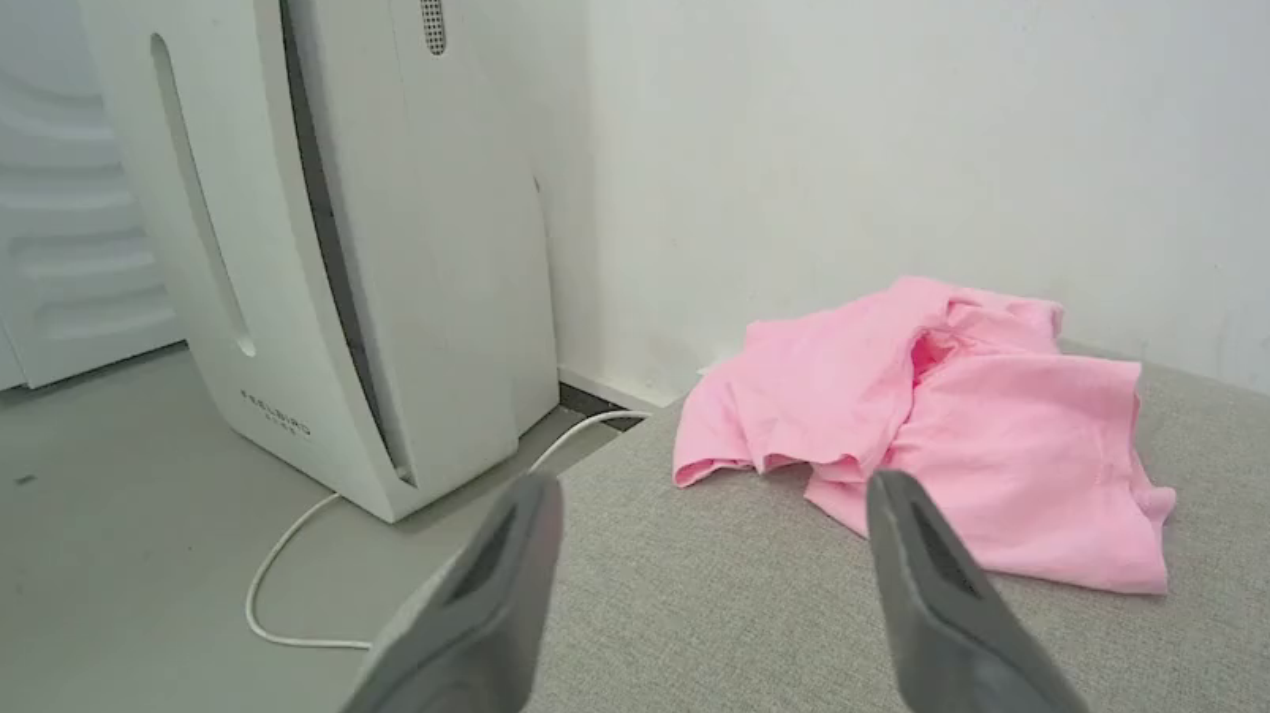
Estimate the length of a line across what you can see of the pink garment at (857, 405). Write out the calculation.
Actual span ~ 22.6 cm
Edges: (706, 377), (1138, 458)
Apparent span = sqrt((1138 - 706)**2 + (458 - 377)**2) = 440 px
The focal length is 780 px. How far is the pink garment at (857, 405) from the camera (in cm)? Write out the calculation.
Depth = focal length * actual span / apparent span = 780 * 22.6 / 440 = 40.1 cm
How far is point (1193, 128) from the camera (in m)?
0.605
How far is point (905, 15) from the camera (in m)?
0.696
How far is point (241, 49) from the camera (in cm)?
64.7
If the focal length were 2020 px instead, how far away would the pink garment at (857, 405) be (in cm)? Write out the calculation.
Depth = focal length * actual span / apparent span = 2020 * 22.6 / 440 = 103.8 cm
